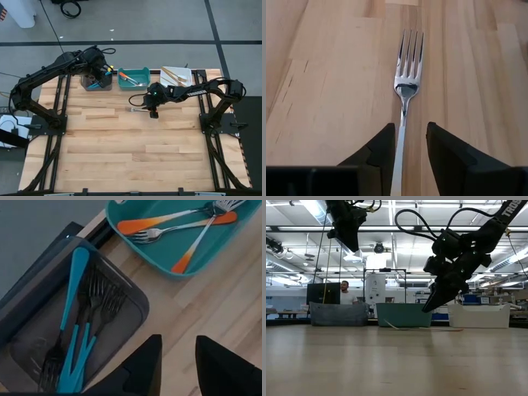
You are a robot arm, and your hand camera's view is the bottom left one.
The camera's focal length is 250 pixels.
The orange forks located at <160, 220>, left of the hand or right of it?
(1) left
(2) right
(1) left
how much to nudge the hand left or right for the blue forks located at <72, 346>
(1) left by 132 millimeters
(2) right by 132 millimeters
(1) left by 132 millimeters
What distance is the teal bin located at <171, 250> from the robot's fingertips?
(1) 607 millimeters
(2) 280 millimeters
(2) 280 millimeters
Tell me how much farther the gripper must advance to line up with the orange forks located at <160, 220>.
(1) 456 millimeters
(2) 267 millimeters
(2) 267 millimeters
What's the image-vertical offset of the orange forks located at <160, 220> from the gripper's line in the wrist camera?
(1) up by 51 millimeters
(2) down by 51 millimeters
(1) up by 51 millimeters
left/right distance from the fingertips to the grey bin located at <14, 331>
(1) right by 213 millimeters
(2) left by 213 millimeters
(2) left by 213 millimeters
